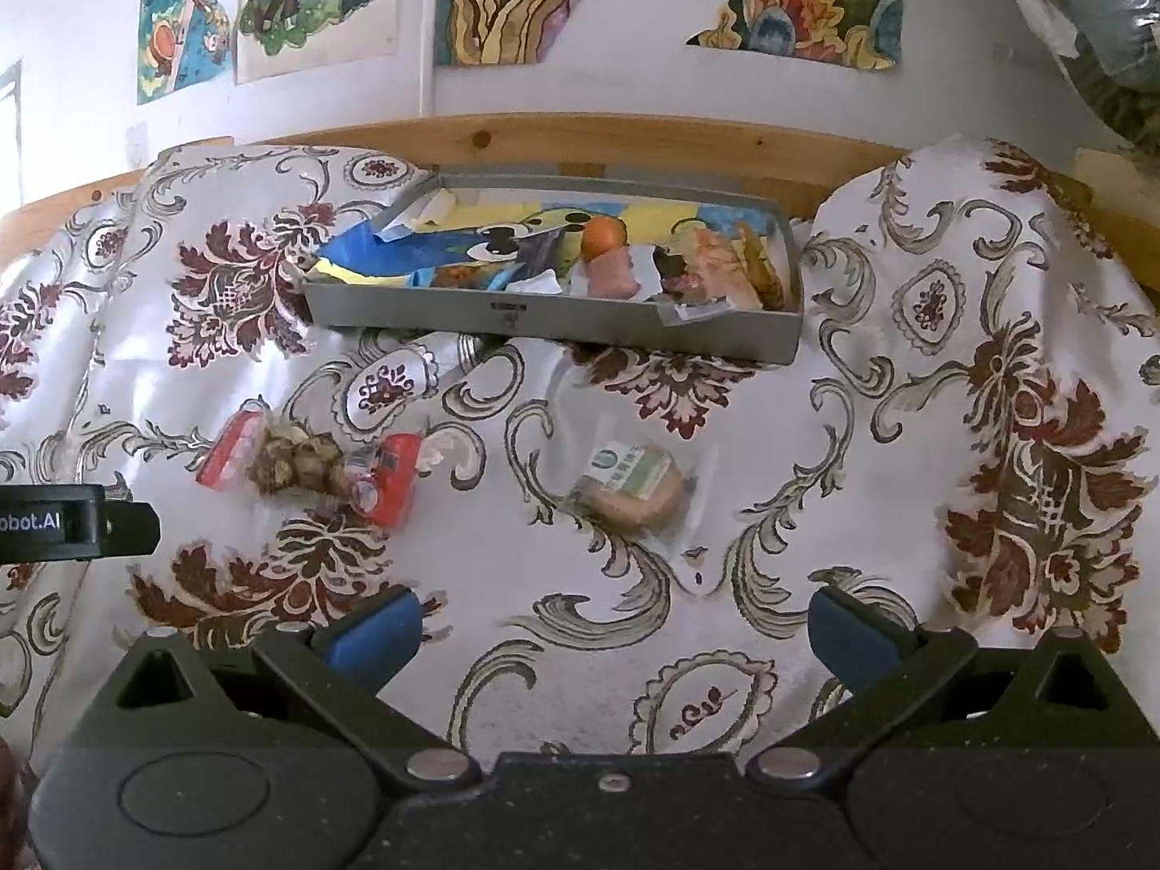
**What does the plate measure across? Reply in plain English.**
This photo doesn't show any plate.

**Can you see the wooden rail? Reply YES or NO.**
YES.

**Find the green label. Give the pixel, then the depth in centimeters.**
[620, 467], 30.9 cm

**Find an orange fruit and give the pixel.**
[601, 237]

